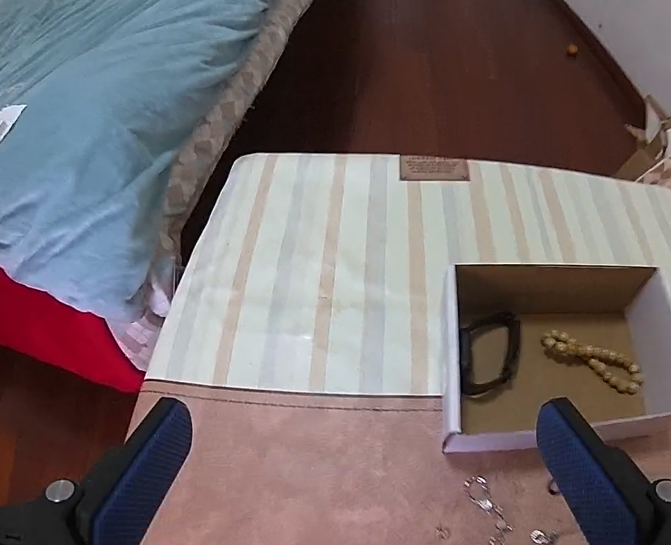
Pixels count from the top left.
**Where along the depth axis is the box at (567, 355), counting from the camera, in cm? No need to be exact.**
30 centimetres

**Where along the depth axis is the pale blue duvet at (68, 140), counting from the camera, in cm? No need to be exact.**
35 centimetres

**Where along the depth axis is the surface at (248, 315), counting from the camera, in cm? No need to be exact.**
37 centimetres

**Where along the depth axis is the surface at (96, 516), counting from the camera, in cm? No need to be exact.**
6 centimetres

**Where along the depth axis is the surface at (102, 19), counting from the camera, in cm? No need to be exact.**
60 centimetres

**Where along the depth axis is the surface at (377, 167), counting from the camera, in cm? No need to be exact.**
45 centimetres

